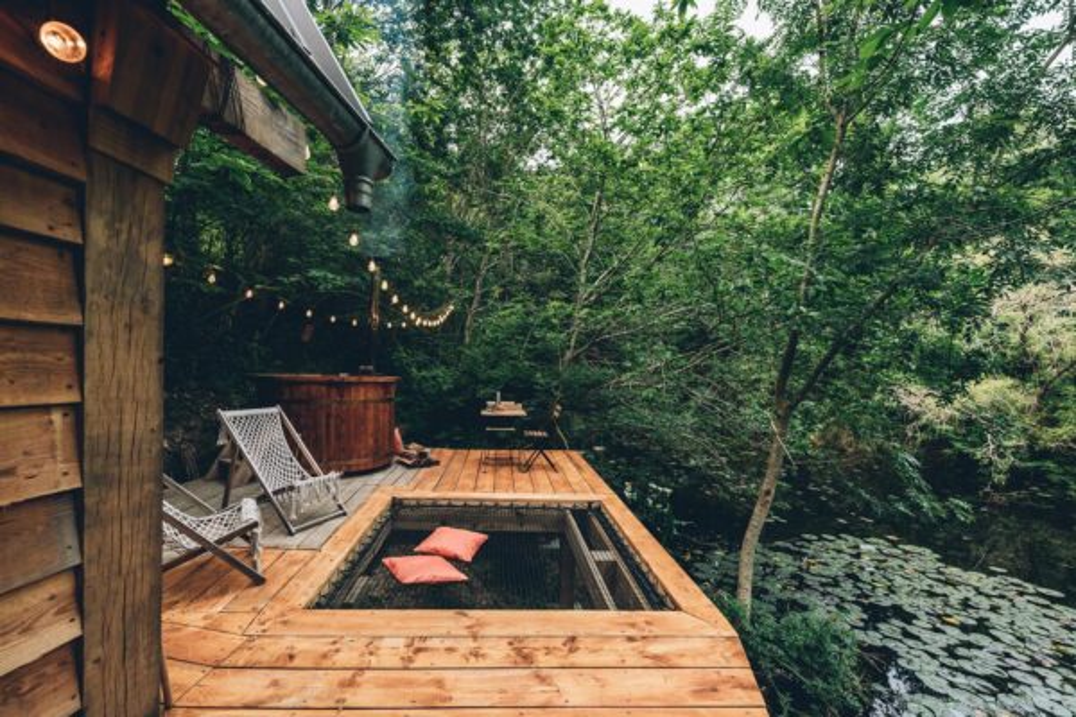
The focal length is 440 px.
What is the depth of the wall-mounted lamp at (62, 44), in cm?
121.8
